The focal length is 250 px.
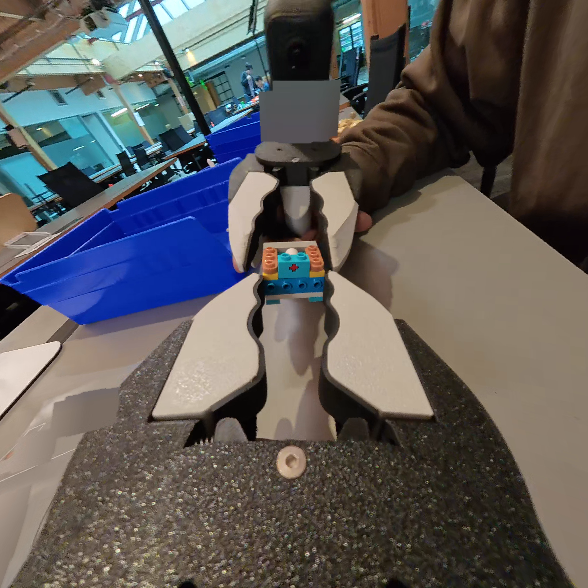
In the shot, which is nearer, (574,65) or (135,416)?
(135,416)

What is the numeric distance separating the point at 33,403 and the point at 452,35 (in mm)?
591

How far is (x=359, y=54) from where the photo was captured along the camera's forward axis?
3.224 meters

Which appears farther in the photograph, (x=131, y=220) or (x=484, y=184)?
(x=484, y=184)

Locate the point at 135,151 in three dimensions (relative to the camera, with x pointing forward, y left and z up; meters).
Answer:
(4.760, 3.052, 2.750)

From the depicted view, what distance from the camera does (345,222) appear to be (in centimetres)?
15.5

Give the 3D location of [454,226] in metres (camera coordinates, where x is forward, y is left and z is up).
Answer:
(0.261, -0.170, 0.071)

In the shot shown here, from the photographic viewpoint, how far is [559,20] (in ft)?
0.558

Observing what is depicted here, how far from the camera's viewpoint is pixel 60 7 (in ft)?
13.207

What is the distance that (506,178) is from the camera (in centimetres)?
70.5

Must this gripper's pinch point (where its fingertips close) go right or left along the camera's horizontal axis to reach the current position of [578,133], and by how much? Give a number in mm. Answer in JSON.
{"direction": "right", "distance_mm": 197}

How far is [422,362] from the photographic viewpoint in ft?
0.250

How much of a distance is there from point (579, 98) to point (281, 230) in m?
0.222

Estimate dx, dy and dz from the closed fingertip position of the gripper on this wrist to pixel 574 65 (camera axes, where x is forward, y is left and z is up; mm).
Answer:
(19, -186, 142)

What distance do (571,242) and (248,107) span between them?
6.104 metres

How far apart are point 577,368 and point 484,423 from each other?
0.137 meters

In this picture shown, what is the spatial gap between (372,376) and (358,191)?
0.143 metres

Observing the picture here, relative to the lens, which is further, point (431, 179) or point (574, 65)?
point (431, 179)

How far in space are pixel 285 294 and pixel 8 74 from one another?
785.8cm

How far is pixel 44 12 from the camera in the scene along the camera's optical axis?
4.028m

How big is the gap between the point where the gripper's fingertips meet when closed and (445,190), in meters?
0.288

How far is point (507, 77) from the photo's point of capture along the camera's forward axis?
0.231 meters

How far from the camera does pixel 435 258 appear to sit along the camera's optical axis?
0.775 feet

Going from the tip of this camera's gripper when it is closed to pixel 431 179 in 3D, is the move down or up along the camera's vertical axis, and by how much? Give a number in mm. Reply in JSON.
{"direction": "up", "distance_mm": 153}

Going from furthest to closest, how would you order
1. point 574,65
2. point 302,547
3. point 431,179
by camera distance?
point 431,179 → point 574,65 → point 302,547

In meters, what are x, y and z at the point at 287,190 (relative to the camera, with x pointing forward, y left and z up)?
(0.212, 0.006, 0.089)

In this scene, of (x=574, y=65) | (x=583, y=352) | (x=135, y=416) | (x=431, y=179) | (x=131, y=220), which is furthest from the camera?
(x=131, y=220)
